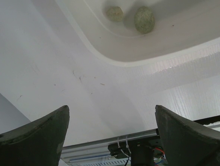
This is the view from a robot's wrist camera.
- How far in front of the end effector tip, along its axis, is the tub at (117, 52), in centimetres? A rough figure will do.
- roughly 9 cm
